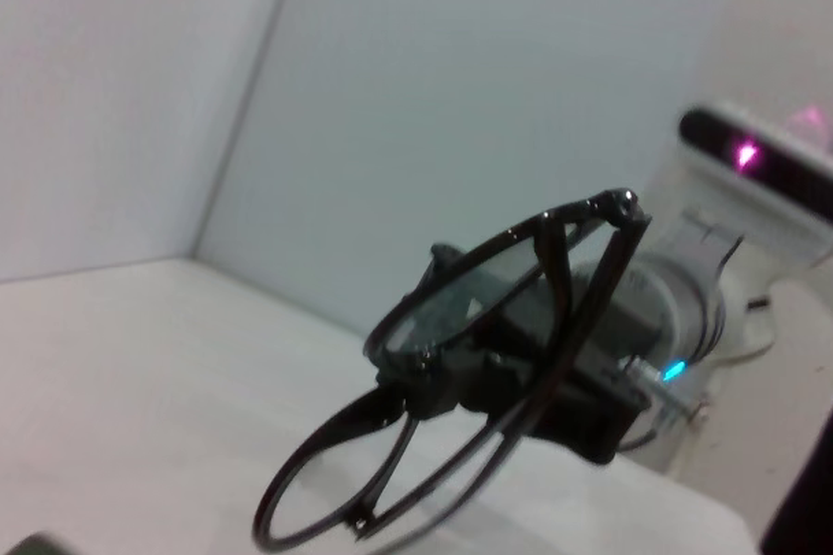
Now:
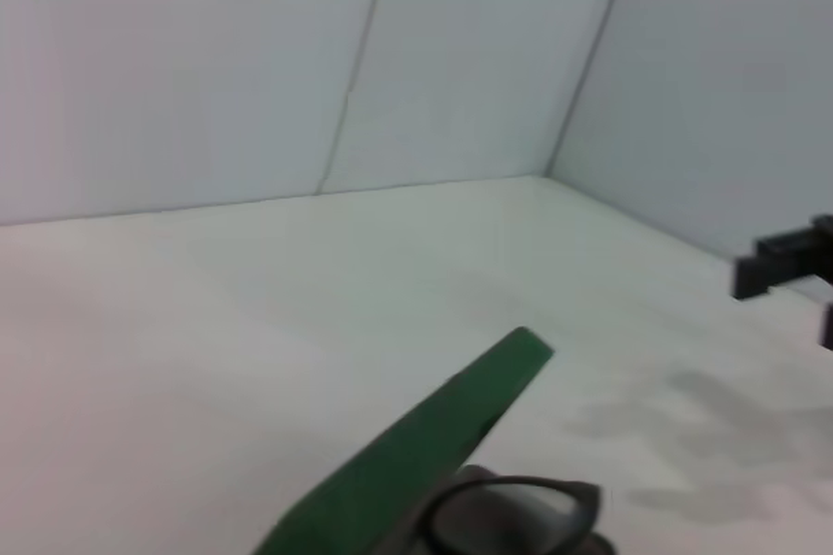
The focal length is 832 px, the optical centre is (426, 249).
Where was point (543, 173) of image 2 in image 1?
[187, 255]
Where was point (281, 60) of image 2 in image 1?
out of view
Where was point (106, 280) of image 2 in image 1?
out of view
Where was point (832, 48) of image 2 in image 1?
[460, 139]
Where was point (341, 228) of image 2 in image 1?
out of view
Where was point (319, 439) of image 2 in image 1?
out of view
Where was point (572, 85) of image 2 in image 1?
[214, 163]
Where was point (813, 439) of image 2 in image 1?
[438, 553]
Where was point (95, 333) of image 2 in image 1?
out of view
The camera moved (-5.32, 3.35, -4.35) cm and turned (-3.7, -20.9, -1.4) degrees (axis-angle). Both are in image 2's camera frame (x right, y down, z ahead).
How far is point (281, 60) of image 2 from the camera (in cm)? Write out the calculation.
Match in image 1: out of view, so can't triangulate
Estimated depth ≈ 52.1 cm
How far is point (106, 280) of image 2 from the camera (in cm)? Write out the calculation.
Match in image 1: out of view, so can't triangulate
Estimated depth ≈ 40.8 cm
